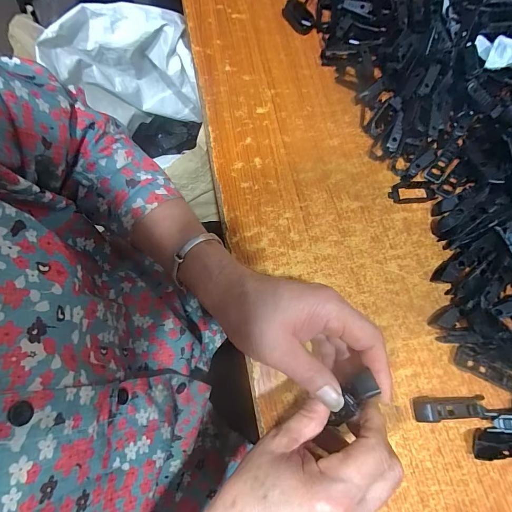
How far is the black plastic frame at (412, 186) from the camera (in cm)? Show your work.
Edge pixels: (387, 194), (435, 191)
Physical size ≈ 5.4 cm
Apparent size = √((435 - 387)² + (194 - 191)²) = 48 px
Focal length ≈ 330 px
Distance from the camera = focal length · physical size / apparent size = 330 · 5.4 / 48 = 37.1 cm
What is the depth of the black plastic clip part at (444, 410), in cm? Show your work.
Edge pixels: (412, 411), (487, 409)
Physical size ≈ 6.8 cm
Apparent size = √((487 - 412)² + (411 - 409)²) = 75 px
Distance from the camera = focal length · physical size / apparent size = 330 · 6.8 / 75 = 29.9 cm
